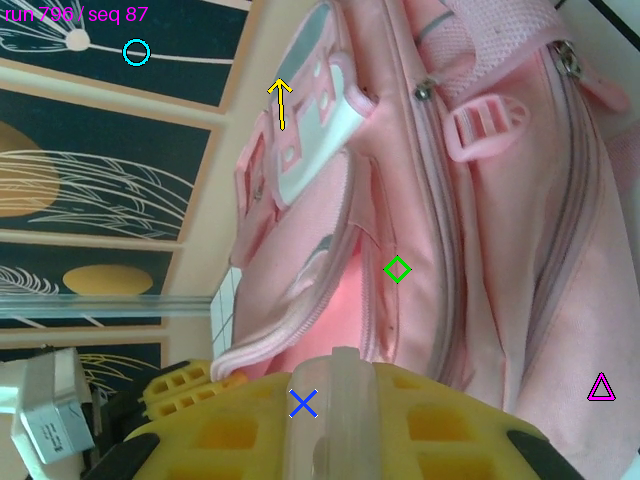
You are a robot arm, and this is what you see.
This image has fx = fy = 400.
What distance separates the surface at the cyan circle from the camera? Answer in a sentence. Along the camera's viewing axis, the surface at the cyan circle is 0.451 meters out.
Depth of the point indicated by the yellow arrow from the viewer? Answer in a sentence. The point indicated by the yellow arrow is at a depth of 0.368 meters.
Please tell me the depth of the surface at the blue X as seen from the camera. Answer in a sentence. Looking through the camera, the surface at the blue X is about 0.071 meters away.
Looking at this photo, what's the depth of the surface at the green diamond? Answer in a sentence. The surface at the green diamond appears at a camera distance of 0.195 meters.
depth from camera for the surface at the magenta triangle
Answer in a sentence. From where the picture was taken, the surface at the magenta triangle is about 0.177 meters away.
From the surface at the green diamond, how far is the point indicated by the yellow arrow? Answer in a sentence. From the surface at the green diamond to the point indicated by the yellow arrow it is 0.251 meters.
